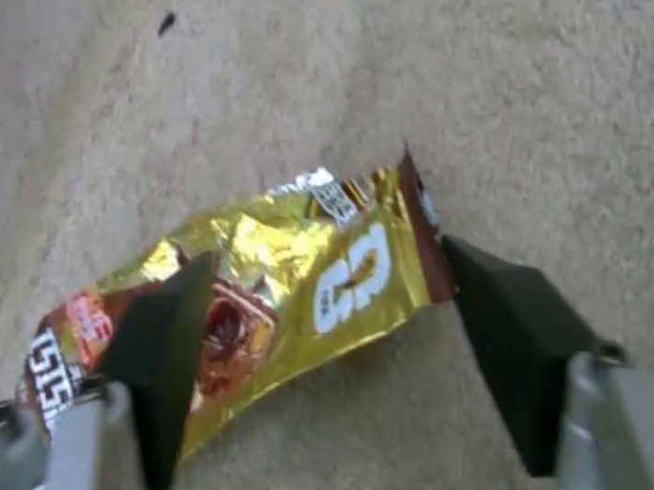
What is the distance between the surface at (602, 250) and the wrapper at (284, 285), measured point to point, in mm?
98mm

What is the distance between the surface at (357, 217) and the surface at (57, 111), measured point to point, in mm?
210mm

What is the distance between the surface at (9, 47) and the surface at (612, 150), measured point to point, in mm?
351mm

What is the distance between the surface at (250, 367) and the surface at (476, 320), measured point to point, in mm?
76mm

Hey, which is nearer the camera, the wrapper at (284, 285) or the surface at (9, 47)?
the wrapper at (284, 285)

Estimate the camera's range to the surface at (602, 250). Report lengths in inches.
5.5in

